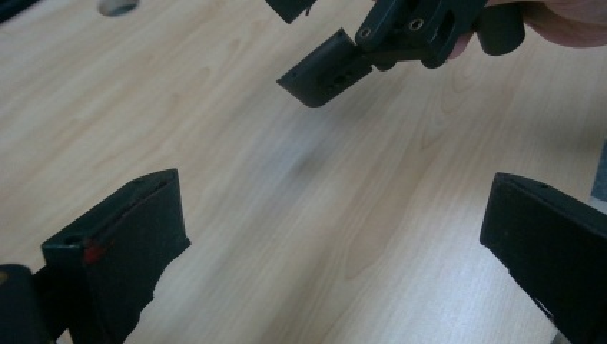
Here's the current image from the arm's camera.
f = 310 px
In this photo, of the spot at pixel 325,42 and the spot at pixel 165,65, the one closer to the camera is the spot at pixel 325,42.
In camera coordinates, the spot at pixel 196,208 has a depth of 24 centimetres.
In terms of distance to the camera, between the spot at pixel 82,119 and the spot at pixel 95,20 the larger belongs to the spot at pixel 95,20.
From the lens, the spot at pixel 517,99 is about 29 centimetres away.
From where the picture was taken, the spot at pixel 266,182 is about 25 centimetres away.
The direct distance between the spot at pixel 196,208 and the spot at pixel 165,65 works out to 17 centimetres.
